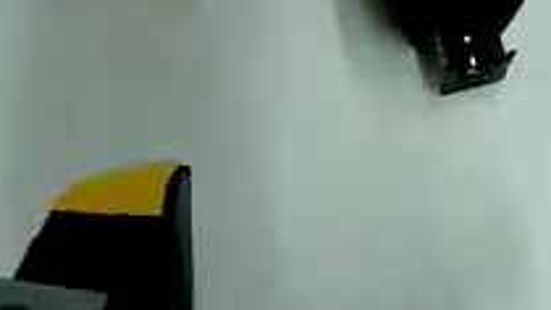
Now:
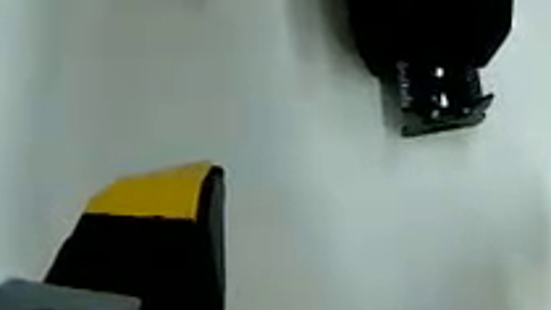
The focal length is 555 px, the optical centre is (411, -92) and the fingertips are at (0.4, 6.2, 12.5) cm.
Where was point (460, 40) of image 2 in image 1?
[483, 9]
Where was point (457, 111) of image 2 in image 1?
[486, 68]
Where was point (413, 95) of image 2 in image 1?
[449, 57]
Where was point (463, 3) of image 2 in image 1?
out of view
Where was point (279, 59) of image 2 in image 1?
[291, 51]
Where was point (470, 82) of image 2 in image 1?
[494, 45]
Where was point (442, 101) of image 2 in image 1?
[471, 61]
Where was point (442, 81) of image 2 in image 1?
[470, 46]
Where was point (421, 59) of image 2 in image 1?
[451, 27]
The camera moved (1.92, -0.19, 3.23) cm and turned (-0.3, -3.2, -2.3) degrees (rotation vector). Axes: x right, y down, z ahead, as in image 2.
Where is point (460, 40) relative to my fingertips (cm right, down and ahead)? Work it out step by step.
Same point in image 1: (483, 9)
Lens distortion: small
With the camera's turn undone = (483, 9) rotated by (0.3, 3.2, 2.3) degrees = (511, 10)
Shift in x = 511 - 460 = 51 px
Pixels from centre = 511 - 411 = 100 px
Depth = (focal length * move right - pixels from centre * move ahead) / shift = (555 * 1.92 - 100 * 3.23) / 51 = (1065.6 - 323) / 51 = 742.6 / 51 = 14.6 cm
Right of the camera = (x - centre x) * depth / focal length = (460 - 411) * 14.6 / 555 = 1.3 cm
Down from the camera = (y - centre y) * depth / focal length = (40 - (-92)) * 14.6 / 555 = 3.5 cm
From the fingertips = (right, down, depth) - fingertips = (1.3, 3.5, 14.6) - (0.4, 6.2, 12.5) = (0.9, -2.7, 2.1) cm
Is that point where the fingertips would close? no
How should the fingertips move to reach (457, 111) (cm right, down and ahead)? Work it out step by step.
Same point in image 1: (486, 68)
Lens distortion: small
With the camera's turn undone = (486, 68) rotated by (0.3, 3.2, 2.3) degrees = (511, 70)
Shift in x = 511 - 457 = 54 px
Pixels from centre = 511 - 411 = 100 px
Depth = (focal length * move right - pixels from centre * move ahead) / shift = (555 * 1.92 - 100 * 3.23) / 54 = (1065.6 - 323) / 54 = 742.6 / 54 = 13.8 cm
Right of the camera: about 1.2 cm
Down from the camera: about 5.3 cm
From the fingertips = (right, down, depth) - fingertips = (1.2, 5.3, 13.8) - (0.4, 6.2, 12.5) = (0.8, -0.9, 1.3) cm
Is that point where the fingertips would close? maybe
